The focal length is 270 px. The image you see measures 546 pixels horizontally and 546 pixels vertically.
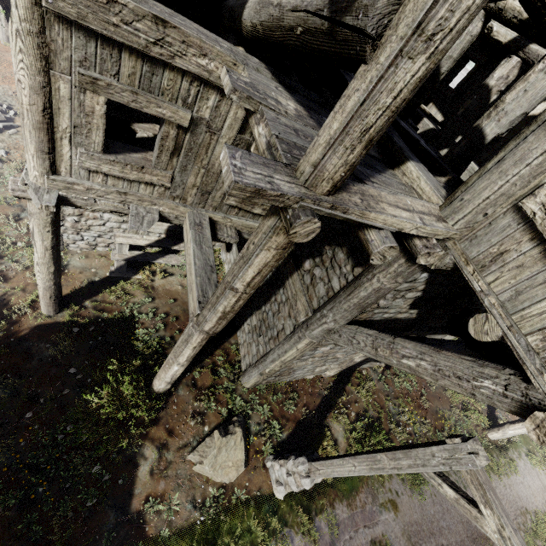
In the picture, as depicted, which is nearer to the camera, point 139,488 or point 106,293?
point 139,488

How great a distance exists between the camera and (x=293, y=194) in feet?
7.25

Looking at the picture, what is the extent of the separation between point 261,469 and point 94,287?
6622 millimetres

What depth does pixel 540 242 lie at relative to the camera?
276 cm

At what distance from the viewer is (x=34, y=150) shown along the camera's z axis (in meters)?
3.94

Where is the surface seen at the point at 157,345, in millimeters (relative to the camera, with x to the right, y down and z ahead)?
(-3101, 1957, 7324)

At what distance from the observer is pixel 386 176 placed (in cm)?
375

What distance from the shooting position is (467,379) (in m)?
3.12

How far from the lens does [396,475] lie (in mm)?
7590

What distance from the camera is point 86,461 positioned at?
5.58 m

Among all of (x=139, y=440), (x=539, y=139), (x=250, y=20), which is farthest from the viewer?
(x=139, y=440)

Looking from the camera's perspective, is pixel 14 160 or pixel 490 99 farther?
pixel 14 160

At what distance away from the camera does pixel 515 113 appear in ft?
16.2

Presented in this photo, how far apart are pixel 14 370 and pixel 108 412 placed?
239cm

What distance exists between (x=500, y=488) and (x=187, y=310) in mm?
11286

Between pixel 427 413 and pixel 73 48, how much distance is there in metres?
12.4

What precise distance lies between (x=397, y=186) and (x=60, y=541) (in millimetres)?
8061

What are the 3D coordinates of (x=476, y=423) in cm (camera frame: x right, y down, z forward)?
(751, 555, 1007)

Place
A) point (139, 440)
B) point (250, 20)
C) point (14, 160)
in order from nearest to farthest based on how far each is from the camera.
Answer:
point (250, 20)
point (139, 440)
point (14, 160)

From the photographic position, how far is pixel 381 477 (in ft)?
24.3

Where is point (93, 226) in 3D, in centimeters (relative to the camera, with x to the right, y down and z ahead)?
(-519, -134, 789)

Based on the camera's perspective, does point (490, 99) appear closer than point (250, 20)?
No

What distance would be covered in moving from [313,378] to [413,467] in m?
4.61
